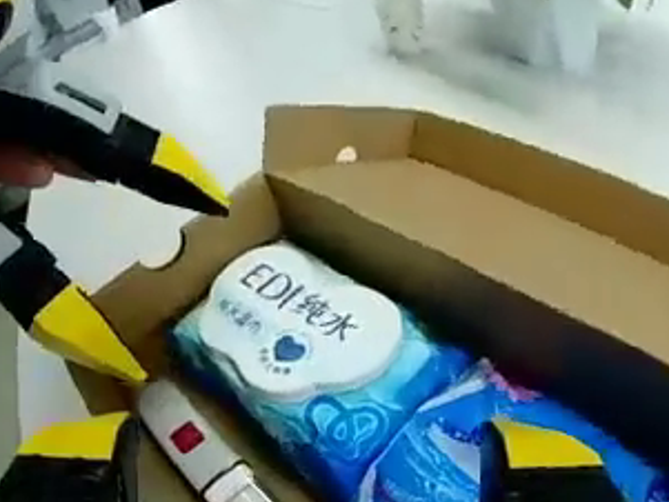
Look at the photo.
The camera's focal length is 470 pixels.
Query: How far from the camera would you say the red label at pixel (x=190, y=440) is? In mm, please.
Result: 217 mm
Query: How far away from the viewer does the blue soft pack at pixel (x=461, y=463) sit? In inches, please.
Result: 6.3 in
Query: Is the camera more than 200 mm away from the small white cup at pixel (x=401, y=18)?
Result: Yes
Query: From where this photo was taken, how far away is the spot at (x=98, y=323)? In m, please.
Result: 0.153 m
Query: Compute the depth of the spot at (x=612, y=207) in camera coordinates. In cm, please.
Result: 26.8 cm
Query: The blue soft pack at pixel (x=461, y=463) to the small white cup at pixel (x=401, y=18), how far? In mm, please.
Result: 541 mm
